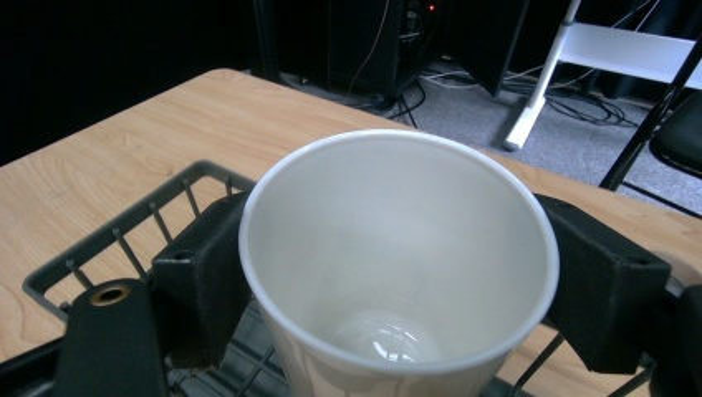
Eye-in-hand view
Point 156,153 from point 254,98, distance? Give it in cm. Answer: I'd say 14.2 centimeters.
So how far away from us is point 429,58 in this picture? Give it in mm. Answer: Somewhere near 1789 millimeters.
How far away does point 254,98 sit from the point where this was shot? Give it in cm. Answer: It's about 45.3 centimeters away.
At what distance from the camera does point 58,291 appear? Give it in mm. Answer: I'd estimate 245 millimeters.
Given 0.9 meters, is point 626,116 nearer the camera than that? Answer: no
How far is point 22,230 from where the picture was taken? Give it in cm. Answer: Roughly 28.4 centimeters.
